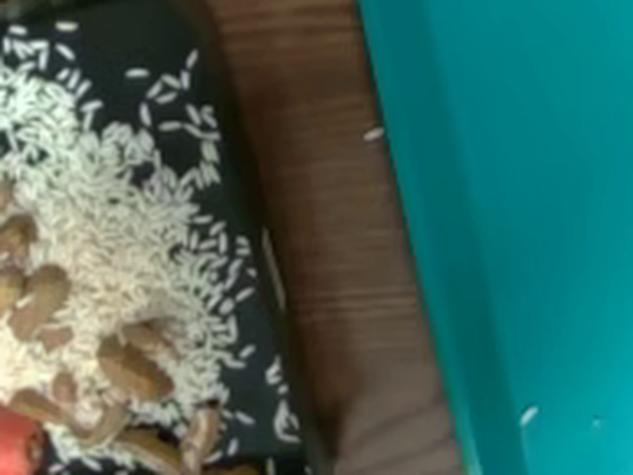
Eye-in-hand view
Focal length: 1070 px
[INFO] nearest to cam (pixel x=119, y=443|pixel x=411, y=155): Pixel x=411, y=155.
[INFO] range pixel x=83, y=293 to pixel x=119, y=443: 0.052 meters.
[INFO] pixel x=182, y=280 depth estimate: 0.325 meters.
[INFO] pixel x=293, y=234 depth estimate: 0.318 meters.
